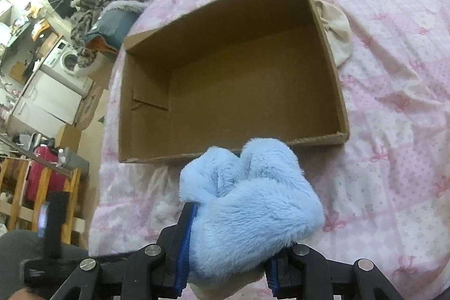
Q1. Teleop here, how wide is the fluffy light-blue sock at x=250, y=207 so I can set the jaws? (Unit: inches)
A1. about 2.2 inches

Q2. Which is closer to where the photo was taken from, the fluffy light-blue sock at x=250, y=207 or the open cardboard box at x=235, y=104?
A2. the fluffy light-blue sock

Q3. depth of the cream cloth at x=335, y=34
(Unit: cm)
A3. about 27.3 centimeters

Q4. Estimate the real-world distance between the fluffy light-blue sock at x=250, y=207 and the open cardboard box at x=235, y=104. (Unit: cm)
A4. about 24.1 centimeters

